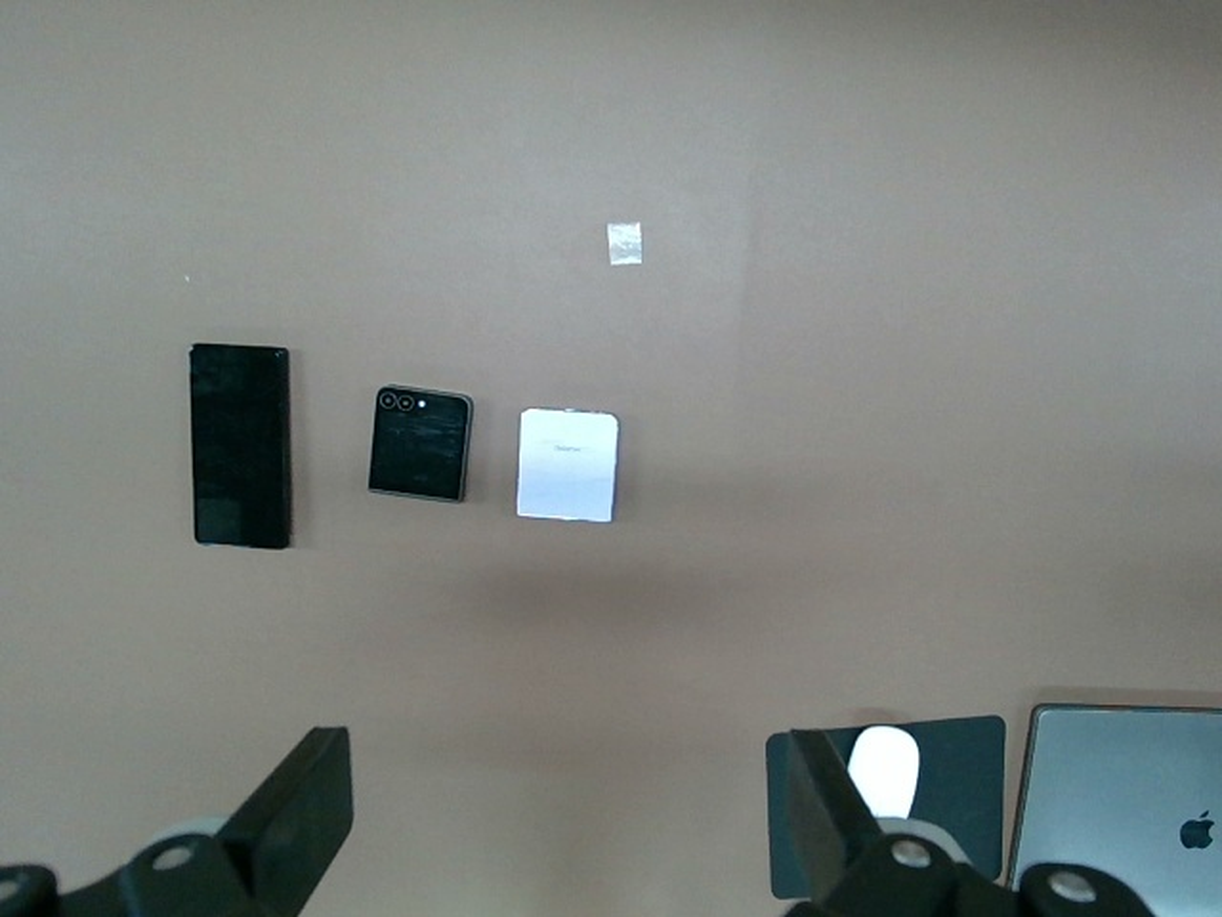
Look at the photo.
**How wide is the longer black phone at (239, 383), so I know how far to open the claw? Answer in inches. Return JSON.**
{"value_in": 2.9}

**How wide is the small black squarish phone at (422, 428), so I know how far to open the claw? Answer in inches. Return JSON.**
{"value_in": 2.8}

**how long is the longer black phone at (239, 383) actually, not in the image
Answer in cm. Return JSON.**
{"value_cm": 15.6}

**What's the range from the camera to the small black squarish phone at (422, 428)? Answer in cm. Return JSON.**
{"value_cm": 56.9}

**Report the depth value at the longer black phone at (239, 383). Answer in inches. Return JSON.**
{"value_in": 21.9}

